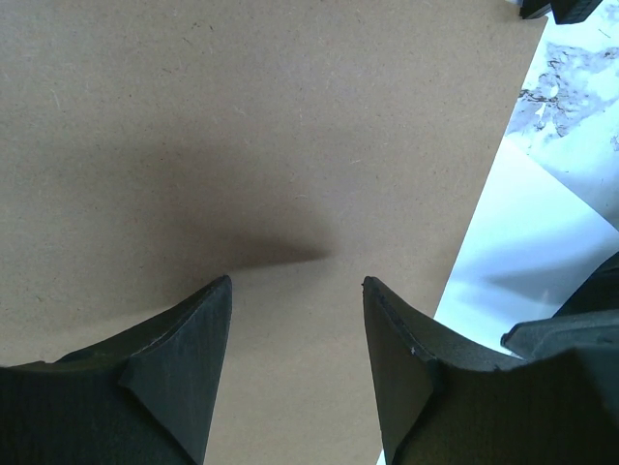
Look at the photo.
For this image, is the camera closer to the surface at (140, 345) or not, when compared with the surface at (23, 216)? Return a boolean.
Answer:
true
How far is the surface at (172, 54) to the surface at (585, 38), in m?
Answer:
The distance is about 0.171 metres.
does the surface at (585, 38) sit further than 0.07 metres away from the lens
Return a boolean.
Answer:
true
